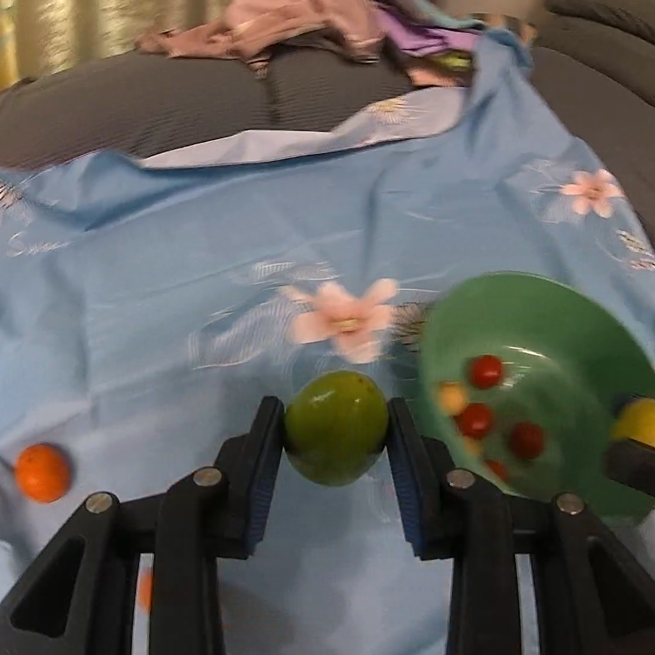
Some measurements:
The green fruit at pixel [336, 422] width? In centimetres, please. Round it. 3 centimetres.
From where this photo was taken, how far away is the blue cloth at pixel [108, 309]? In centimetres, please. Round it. 30 centimetres.
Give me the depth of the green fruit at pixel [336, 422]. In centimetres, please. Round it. 10 centimetres.
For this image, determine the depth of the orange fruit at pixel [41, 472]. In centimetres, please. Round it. 17 centimetres.
